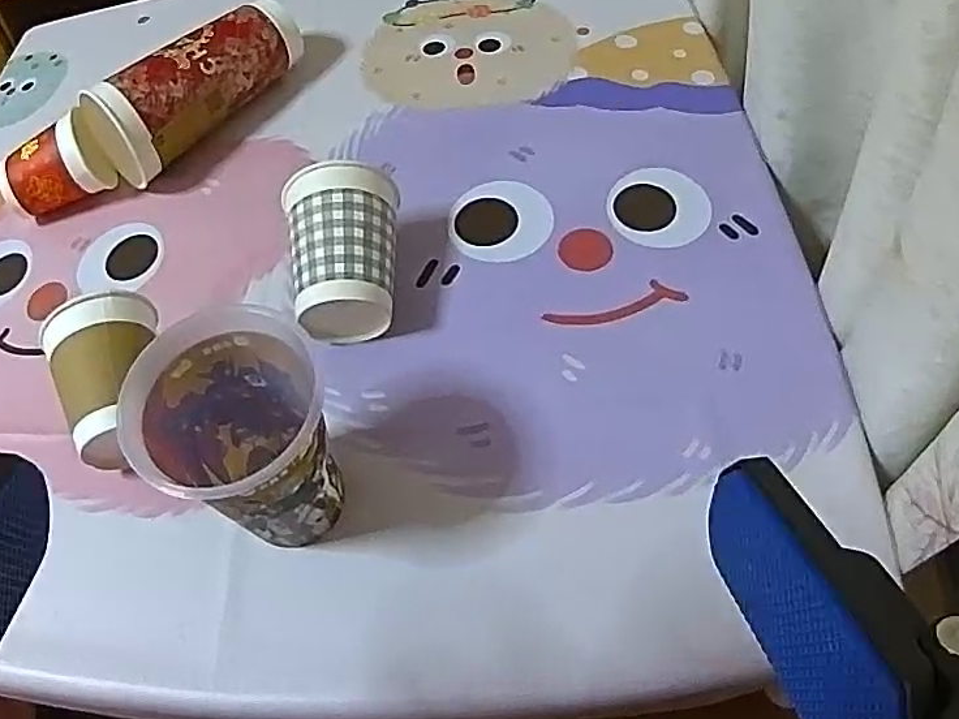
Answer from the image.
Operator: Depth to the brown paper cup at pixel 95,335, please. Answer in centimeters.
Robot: 44.4
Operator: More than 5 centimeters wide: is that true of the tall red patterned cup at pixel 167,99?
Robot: yep
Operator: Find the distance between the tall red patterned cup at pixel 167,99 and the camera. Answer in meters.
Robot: 0.579
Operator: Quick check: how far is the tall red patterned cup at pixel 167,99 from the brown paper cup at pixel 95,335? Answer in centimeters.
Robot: 21.0
